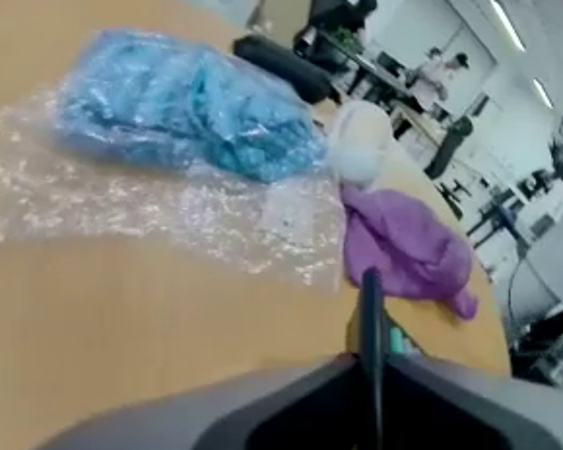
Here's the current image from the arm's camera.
the depth at the surface at column 381, row 43?
154.3 inches
Which of the purple cloth near column 404, row 243 and the surface at column 379, row 144 is at the front, depth-wise?
the purple cloth near column 404, row 243
Quick one: depth of the surface at column 296, row 191?
10.3 inches
Depth to the surface at column 288, row 202, please.
9.9 inches
From this vantage point, how far off is the surface at column 226, row 117?
9.1 inches
How much distance separates the camera from the surface at column 393, row 258?
10.1 inches
In this picture, how far from the camera is the surface at column 212, row 136?
8.9 inches
